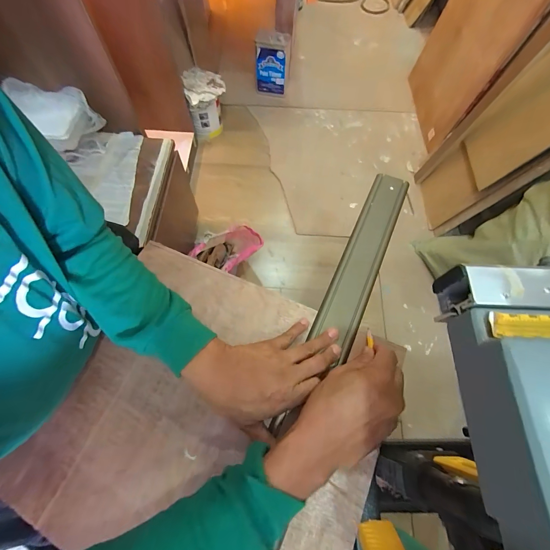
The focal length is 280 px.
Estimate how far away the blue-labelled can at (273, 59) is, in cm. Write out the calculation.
Opposite edges: (274, 30), (268, 93)
Real span ~ 31.4 cm
Span in the image = sqrt((274 - 268)**2 + (93 - 30)**2) = 63 px
Depth = focal length * real span / span in the image = 280 * 31.4 / 63 = 139.6 cm
